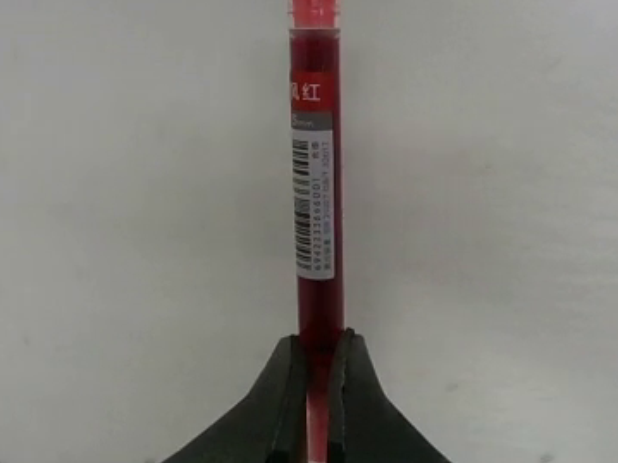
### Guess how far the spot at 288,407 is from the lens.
10.1 cm

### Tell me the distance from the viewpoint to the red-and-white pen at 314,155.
12.5 cm

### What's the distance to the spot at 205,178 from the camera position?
19.5 cm

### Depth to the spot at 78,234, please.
20.9 cm

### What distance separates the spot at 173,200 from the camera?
19.9 cm

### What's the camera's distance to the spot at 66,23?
19.5 cm

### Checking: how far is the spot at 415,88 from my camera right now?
17.5 cm

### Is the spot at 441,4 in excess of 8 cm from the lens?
yep

